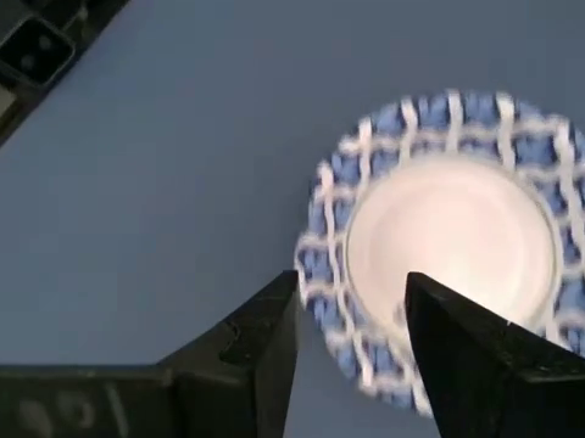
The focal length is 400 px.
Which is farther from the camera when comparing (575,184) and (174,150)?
(174,150)

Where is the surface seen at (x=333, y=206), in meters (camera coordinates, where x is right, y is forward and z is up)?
(0.023, 0.226, 0.007)

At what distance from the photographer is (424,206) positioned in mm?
232

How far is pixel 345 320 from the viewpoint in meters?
0.214

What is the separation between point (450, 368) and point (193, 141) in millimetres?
255

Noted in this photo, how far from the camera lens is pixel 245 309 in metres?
0.081

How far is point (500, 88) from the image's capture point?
0.275m

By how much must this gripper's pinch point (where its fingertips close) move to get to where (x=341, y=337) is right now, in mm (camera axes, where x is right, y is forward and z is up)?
(11, 103, -45)

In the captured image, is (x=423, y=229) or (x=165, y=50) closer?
(x=423, y=229)

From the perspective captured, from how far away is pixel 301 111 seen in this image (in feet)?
0.943

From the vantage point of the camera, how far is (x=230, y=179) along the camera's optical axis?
28.5 centimetres

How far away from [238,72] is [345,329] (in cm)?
20.2

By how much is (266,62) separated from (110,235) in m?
0.168

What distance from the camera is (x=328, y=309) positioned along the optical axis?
21.4 cm

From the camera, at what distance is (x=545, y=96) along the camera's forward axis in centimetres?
27.1

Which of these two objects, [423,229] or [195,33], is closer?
[423,229]

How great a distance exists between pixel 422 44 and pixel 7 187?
0.320m

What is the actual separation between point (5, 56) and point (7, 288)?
0.160 metres

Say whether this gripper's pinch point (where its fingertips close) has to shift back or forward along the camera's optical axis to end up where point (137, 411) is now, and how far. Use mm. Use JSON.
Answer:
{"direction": "back", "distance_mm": 72}

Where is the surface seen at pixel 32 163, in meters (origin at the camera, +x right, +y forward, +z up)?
(-0.190, 0.297, 0.041)

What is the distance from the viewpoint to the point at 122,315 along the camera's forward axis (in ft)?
0.884

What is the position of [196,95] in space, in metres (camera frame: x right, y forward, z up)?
(-0.071, 0.297, 0.092)

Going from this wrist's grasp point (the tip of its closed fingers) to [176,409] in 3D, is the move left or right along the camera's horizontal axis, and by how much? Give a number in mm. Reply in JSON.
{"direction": "left", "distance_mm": 26}

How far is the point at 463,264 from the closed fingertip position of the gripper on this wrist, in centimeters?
14.4

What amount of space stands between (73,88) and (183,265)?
162 mm
